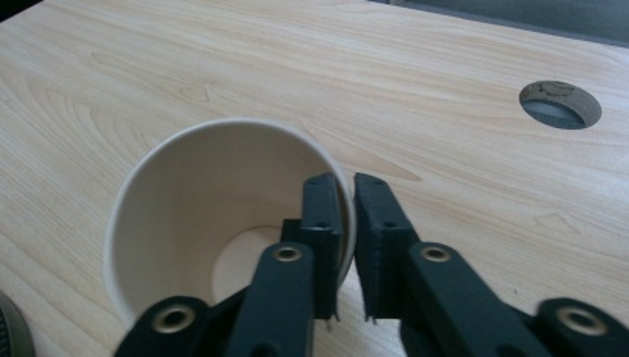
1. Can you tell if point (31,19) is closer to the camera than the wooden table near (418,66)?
No
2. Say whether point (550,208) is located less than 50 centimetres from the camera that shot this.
Yes
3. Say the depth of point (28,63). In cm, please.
32.8 centimetres
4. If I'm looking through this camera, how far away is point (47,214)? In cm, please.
21.5 centimetres
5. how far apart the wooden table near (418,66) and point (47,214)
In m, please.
0.288 metres
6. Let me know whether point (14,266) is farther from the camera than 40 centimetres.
No
